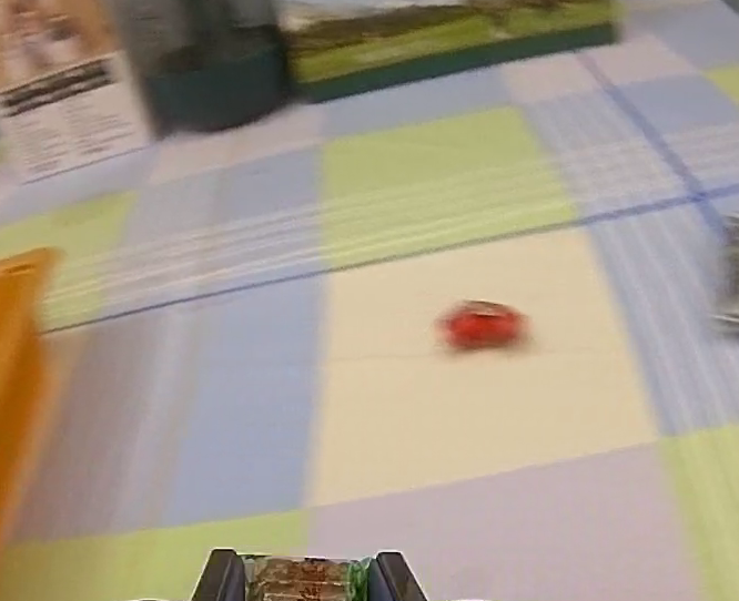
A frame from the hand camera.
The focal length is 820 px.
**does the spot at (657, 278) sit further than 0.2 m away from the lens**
Yes.

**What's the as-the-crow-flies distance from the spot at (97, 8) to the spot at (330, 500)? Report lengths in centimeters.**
I get 50.1 cm.

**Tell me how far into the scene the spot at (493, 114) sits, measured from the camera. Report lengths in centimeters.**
Somewhere near 60.2 cm.

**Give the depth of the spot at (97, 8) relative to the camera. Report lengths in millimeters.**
About 648 mm from the camera.

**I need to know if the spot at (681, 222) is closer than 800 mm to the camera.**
Yes.

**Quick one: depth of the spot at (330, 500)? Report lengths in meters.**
About 0.338 m.

